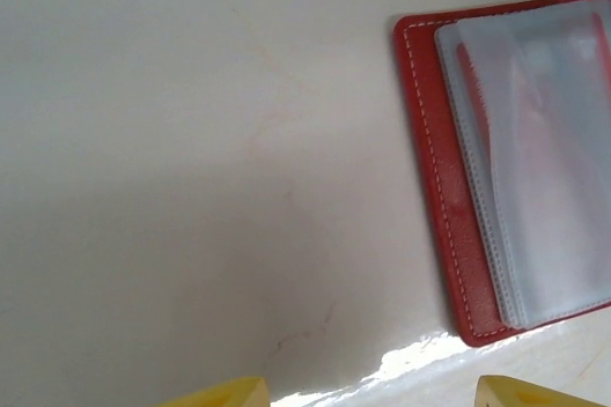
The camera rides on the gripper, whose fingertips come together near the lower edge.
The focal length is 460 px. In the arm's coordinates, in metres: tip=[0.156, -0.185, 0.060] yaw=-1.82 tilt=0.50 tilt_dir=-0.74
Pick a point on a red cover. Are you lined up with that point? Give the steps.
Red cover: at (481, 327)
Going straight down, the gripper lands at: (334, 342)
Offset right in the picture ≈ 0.047 m
Offset up in the picture ≈ 0.003 m
Picture right, in the arm's axes = (cos(yaw), sin(yaw)) = (cos(-1.82), sin(-1.82)) = (-0.247, -0.969)
Picture up, in the arm's axes = (-sin(yaw), cos(yaw)) = (0.969, -0.247)
Move = offset right × picture right + offset up × picture up = 0.047 × (-0.247, -0.969) + 0.003 × (0.969, -0.247) = (-0.009, -0.046) m
New position = tip + move = (0.156, -0.185) + (-0.009, -0.046) = (0.147, -0.231) m
Distance to move = √((-0.009)² + (-0.046)²) = 0.047 m
Lined up (within 0.02 m)? 0.047 ≥ 0.02, so no
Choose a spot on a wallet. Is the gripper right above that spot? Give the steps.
Wallet: at (574, 117)
Going straight down, the gripper lands at: (334, 342)
Offset right in the picture ≈ 0.079 m
Offset up in the picture ≈ 0.071 m
Picture right, in the arm's axes = (cos(yaw), sin(yaw)) = (cos(-1.82), sin(-1.82)) = (-0.247, -0.969)
Picture up, in the arm's axes = (-sin(yaw), cos(yaw)) = (0.969, -0.247)
Move = offset right × picture right + offset up × picture up = 0.079 × (-0.247, -0.969) + 0.071 × (0.969, -0.247) = (0.049, -0.094) m
New position = tip + move = (0.156, -0.185) + (0.049, -0.094) = (0.205, -0.279) m
Distance to move = √(0.049² + (-0.094)²) = 0.106 m
Lined up (within 0.02 m)? 0.106 ≥ 0.02, so no
